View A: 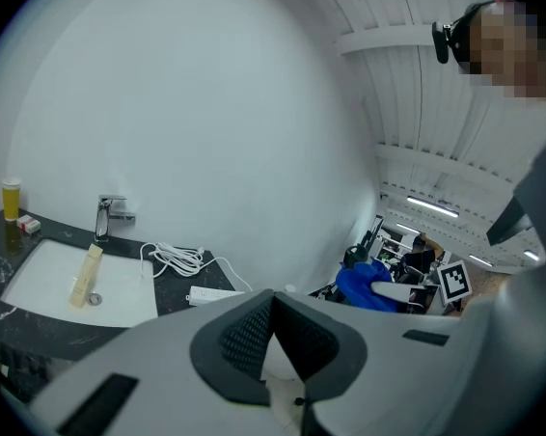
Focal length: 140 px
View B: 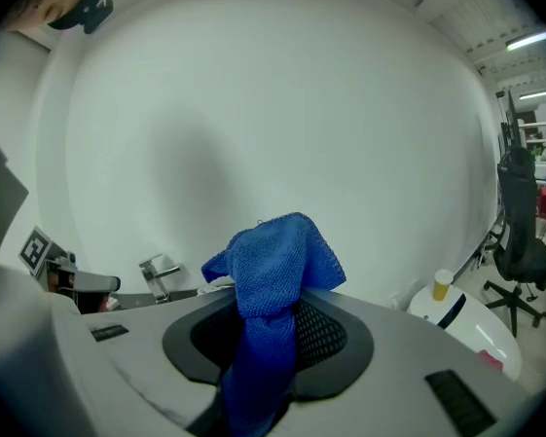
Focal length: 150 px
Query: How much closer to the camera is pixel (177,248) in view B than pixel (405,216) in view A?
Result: 3.68 metres
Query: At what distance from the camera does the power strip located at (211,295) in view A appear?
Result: About 0.58 metres
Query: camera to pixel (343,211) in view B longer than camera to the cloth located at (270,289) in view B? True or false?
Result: True
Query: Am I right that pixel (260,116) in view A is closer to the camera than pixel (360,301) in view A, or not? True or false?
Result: False
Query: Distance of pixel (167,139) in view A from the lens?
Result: About 0.67 metres
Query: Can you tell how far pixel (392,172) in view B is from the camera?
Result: About 0.60 metres
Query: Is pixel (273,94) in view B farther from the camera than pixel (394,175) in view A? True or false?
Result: False
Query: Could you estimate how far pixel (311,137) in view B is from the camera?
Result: About 0.53 metres
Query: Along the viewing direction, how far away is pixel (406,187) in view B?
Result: About 0.63 metres
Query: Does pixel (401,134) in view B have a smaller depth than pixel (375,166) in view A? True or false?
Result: True
